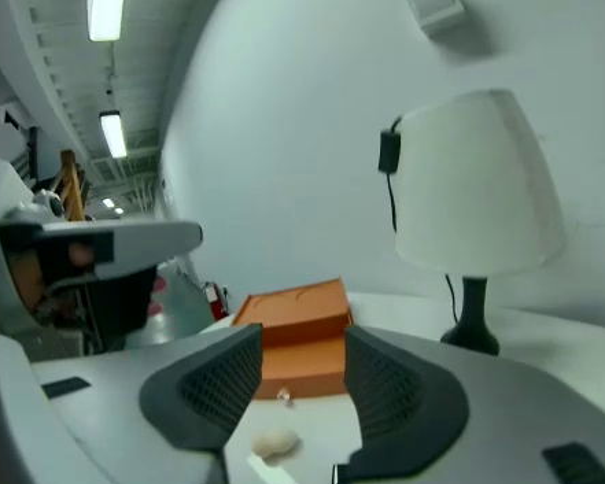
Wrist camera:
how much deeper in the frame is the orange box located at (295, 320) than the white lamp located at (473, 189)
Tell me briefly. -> By about 244 millimeters.
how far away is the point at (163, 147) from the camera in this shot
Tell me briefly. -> 2172 millimeters.
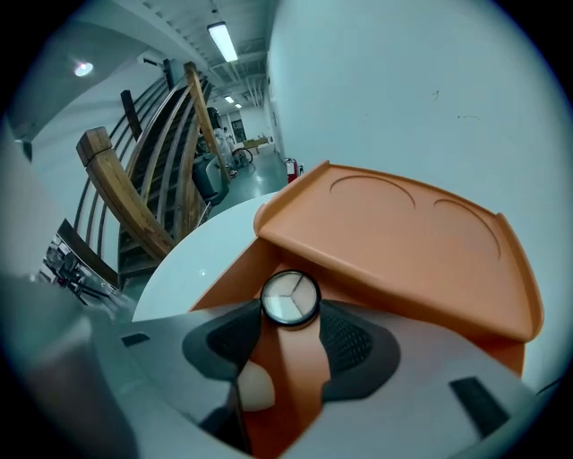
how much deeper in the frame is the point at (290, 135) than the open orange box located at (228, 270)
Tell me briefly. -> By about 1387 millimeters.
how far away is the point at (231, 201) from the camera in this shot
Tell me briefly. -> 2041 millimeters.
